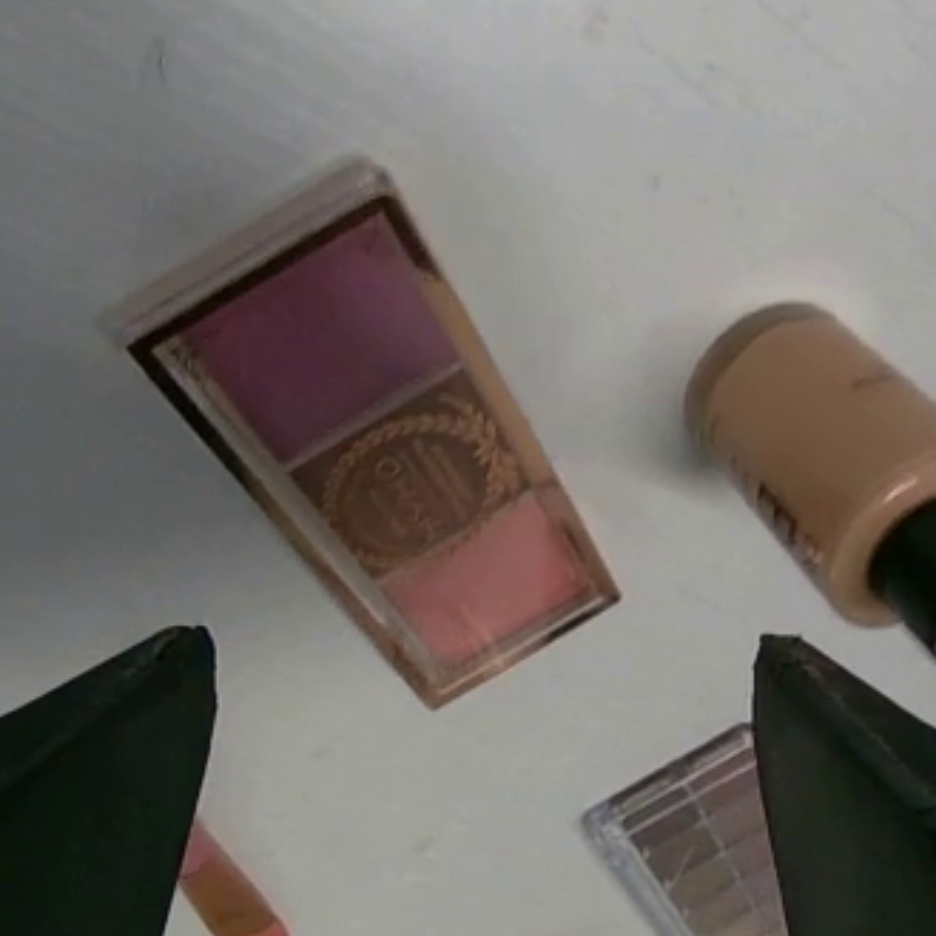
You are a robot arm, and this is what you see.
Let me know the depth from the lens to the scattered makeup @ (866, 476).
~17.6 centimeters
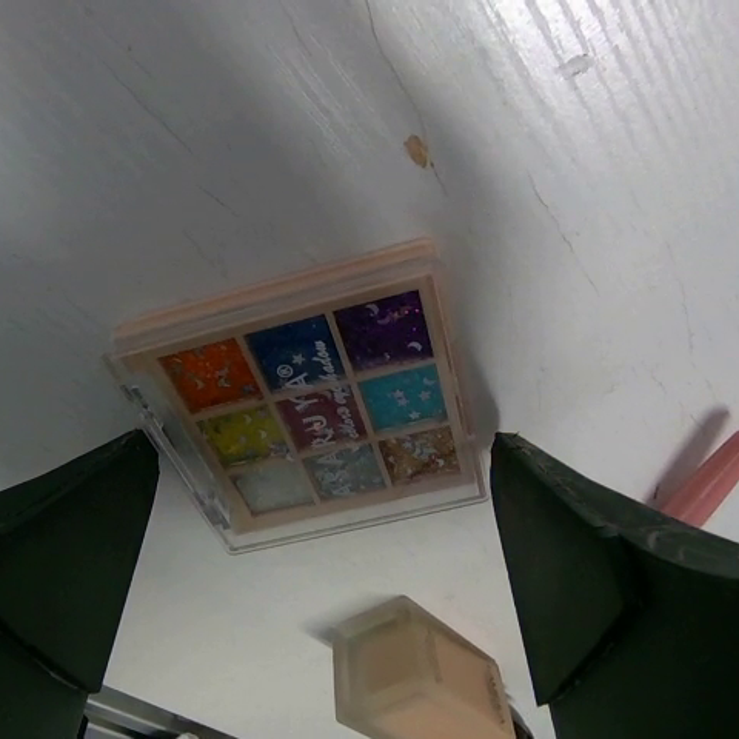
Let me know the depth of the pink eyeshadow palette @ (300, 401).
~13.8 centimeters
